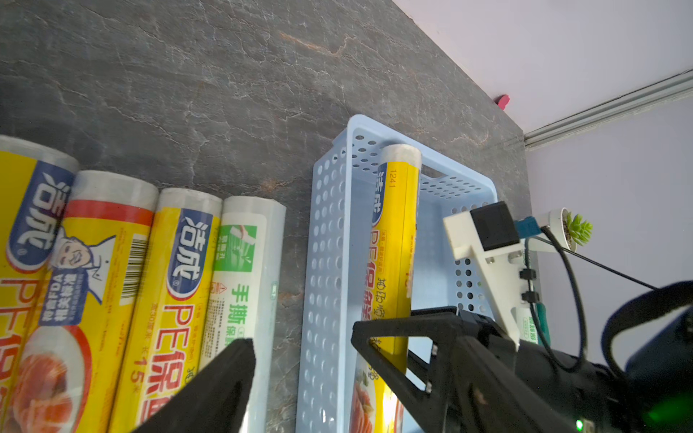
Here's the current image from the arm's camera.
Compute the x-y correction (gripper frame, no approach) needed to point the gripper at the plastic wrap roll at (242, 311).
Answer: Left: 7.2 cm, then down: 4.2 cm
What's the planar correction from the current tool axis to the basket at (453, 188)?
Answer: Right: 14.1 cm, then down: 3.2 cm
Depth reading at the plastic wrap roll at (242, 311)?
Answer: Around 16.4 cm
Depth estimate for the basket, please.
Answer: Around 32.7 cm
